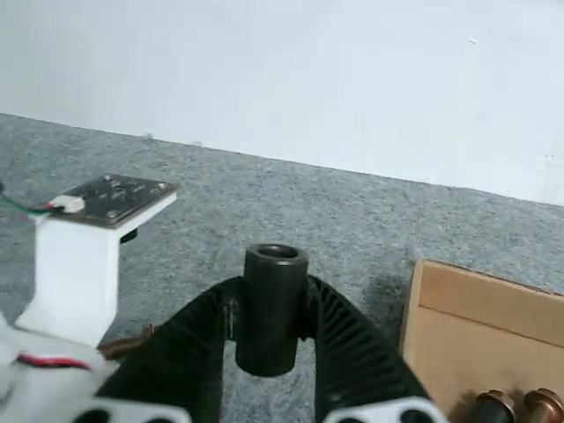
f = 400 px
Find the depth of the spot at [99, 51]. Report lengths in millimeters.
457
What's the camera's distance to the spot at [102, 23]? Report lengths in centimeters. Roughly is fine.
44
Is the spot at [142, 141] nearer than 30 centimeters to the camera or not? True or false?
False.
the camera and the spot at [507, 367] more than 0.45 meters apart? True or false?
False.
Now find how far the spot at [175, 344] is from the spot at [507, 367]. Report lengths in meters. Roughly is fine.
0.25
